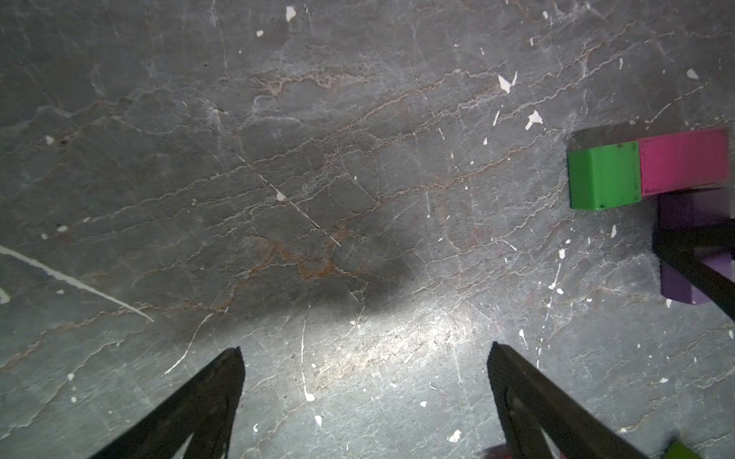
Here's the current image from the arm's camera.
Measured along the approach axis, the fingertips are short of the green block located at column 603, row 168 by 66 millimetres.
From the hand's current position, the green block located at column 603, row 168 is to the right.
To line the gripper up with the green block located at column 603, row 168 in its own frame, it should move 121 millimetres right and 51 millimetres up.
